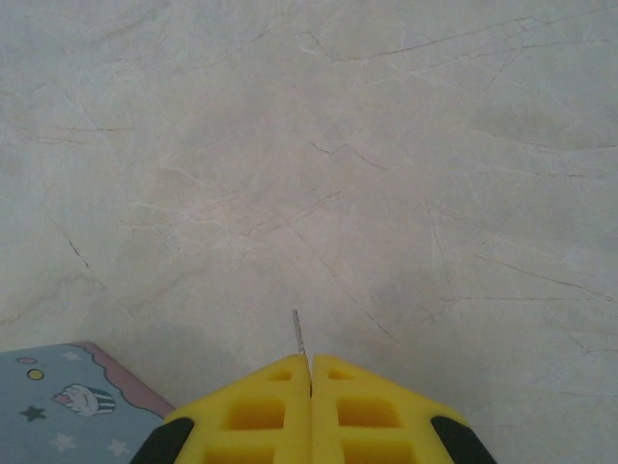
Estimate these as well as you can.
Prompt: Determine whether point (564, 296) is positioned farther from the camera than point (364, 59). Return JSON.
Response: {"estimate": false}

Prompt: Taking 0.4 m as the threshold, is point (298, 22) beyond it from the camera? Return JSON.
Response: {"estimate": false}

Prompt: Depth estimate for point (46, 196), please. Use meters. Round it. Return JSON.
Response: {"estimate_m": 0.18}

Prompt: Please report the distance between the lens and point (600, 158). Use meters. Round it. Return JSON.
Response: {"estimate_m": 0.12}

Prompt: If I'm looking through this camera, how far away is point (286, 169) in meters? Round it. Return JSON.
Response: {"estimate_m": 0.15}

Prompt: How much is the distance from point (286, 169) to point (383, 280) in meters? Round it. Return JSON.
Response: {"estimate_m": 0.06}

